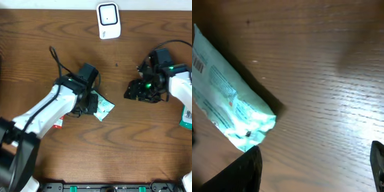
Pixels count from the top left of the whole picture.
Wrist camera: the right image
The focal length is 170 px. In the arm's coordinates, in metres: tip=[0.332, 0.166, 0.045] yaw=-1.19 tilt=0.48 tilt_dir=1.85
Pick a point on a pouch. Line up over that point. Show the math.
Pouch: at (223, 101)
Going straight down, the gripper lands at: (343, 115)
Gap right in the image ≈ -0.122 m
Gap up in the image ≈ -0.005 m, after correcting for the viewing angle (in raw pixels, the point is above the landing spot)
Image right, in the arm's axes = (cos(yaw), sin(yaw)) = (cos(-1.19), sin(-1.19)) = (0.372, -0.928)
Image up, in the arm's axes = (-sin(yaw), cos(yaw)) = (0.928, 0.372)
Move = gap right × image right + gap up × image up = -0.122 × (0.372, -0.928) + (-0.005) × (0.928, 0.372) = (-0.050, 0.111) m
Target = tip + move = (0.332, 0.166) + (-0.050, 0.111) = (0.282, 0.277) m
Length of the move = √((-0.050)² + 0.111²) = 0.122 m
Lined up already (within 0.02 m)? 0.122 ≥ 0.02, so no
